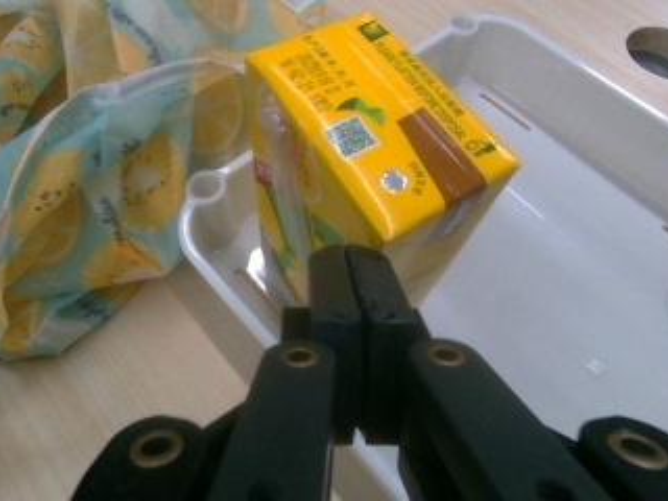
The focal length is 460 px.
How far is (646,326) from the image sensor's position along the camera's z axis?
21.7cm

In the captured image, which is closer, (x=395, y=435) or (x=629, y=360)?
(x=395, y=435)

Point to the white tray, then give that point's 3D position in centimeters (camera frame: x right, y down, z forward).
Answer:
(591, 314), at (11.9, 2.9, 21.8)

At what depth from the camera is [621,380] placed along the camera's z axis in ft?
0.672

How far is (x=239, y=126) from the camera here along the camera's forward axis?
23.2cm

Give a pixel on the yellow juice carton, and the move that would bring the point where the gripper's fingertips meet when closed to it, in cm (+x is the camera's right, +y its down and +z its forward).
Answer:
(372,157), offset (0.7, -2.5, -2.2)

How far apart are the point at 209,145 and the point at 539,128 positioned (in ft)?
0.605

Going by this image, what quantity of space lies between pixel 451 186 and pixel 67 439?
17.7 cm

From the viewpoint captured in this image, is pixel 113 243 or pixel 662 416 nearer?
pixel 113 243

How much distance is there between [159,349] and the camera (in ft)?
0.633

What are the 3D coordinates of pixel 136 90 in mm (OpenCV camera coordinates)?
(-71, -58, 159)

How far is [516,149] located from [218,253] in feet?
0.565

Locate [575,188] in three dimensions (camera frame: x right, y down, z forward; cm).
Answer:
(12.7, -3.3, 24.9)

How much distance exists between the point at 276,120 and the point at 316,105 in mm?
10

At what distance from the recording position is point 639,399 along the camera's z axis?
7.94 inches

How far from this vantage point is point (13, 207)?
0.138 metres

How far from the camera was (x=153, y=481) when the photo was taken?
50 millimetres

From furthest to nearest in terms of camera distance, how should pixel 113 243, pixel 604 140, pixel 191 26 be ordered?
pixel 604 140, pixel 191 26, pixel 113 243

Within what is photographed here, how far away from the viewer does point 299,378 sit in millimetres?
64
